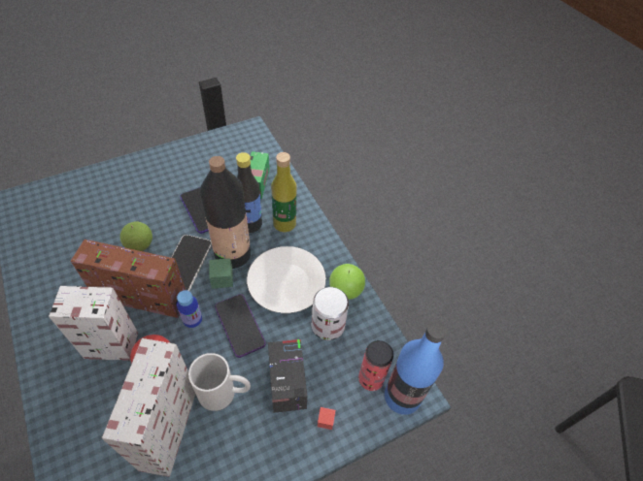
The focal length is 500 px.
Is the surface at (175, 230) nearer than 60 centimeters to the camera or not? Reply YES or NO.
Answer:
NO
How far does the mug at pixel (211, 377) lie from the point of view of this shot?
Answer:
101.6 centimeters from the camera.
Distance of the box at pixel (131, 275) from the lens?
Answer:
The camera is 98.5 centimeters from the box at pixel (131, 275).
Q: distance between the bottle at pixel (250, 192) and the surface at (298, 263)?
Answer:
~20.5 centimeters
